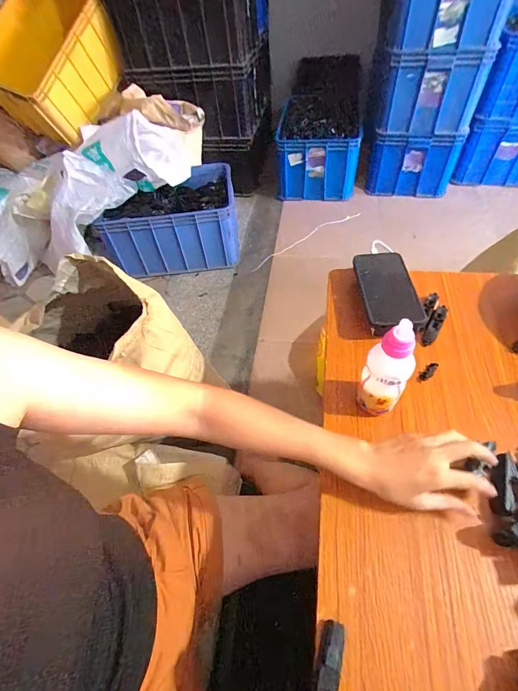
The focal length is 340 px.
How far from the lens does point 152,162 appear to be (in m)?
1.642

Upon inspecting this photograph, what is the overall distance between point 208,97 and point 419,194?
1.255 m

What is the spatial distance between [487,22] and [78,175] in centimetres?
168.9

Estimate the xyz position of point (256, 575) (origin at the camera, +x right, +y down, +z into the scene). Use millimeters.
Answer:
(-3, 358, 536)

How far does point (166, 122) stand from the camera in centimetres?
168.7

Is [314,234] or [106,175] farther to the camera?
[314,234]

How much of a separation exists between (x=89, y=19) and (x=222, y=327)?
1.724 metres

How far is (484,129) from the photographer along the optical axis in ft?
5.518

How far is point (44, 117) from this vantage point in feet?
5.568

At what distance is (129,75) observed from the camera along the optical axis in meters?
1.900

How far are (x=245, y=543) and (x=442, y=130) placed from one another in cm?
198.8

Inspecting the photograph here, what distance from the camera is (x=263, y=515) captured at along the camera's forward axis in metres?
0.539

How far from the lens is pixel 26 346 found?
0.817 feet

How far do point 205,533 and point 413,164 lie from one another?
6.642 feet

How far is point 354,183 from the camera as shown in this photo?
6.601 ft

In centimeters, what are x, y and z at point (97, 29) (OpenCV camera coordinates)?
(-81.9, -159.8, 174.2)

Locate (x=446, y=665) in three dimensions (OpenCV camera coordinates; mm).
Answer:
(171, 291, 313)

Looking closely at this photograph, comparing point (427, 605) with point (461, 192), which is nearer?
point (427, 605)

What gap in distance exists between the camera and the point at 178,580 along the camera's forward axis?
1.583 feet

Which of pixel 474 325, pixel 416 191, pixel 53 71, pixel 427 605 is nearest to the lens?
pixel 427 605

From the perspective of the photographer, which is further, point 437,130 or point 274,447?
point 437,130

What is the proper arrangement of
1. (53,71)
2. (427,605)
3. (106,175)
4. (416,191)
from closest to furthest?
1. (427,605)
2. (106,175)
3. (53,71)
4. (416,191)
